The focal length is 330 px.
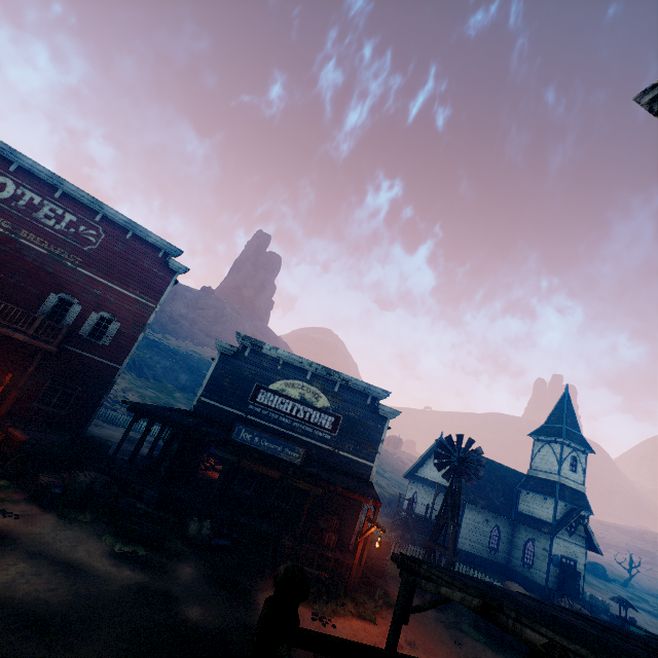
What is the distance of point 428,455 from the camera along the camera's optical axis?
3875 cm

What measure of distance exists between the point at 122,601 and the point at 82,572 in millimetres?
1514

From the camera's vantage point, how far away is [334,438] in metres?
17.4

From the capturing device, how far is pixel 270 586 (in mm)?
11688

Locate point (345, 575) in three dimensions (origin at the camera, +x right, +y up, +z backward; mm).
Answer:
(725, -10525, -14062)

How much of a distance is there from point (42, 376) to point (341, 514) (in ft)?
55.1

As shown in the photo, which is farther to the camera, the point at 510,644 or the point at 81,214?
the point at 81,214

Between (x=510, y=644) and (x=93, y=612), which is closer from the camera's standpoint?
(x=93, y=612)

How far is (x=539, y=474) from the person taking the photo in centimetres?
3253

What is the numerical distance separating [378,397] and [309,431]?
4.20 metres

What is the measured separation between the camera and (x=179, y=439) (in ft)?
48.4

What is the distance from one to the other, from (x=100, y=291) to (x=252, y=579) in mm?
16484

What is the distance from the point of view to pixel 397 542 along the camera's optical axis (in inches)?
896

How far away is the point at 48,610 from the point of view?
7.01 meters

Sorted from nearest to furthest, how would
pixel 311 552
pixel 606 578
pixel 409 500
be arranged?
pixel 311 552 → pixel 409 500 → pixel 606 578

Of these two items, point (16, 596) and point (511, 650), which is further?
point (511, 650)

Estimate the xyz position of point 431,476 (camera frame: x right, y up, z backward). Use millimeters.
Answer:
(11553, -16662, -37156)

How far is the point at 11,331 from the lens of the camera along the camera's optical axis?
45.8 ft

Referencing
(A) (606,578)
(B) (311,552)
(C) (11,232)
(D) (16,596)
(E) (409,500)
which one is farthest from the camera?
(A) (606,578)

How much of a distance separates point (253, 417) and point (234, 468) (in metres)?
2.53

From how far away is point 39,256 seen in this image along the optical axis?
1711 centimetres

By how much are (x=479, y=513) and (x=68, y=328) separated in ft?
117

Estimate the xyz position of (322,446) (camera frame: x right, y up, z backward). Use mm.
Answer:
(-350, -6161, -17219)
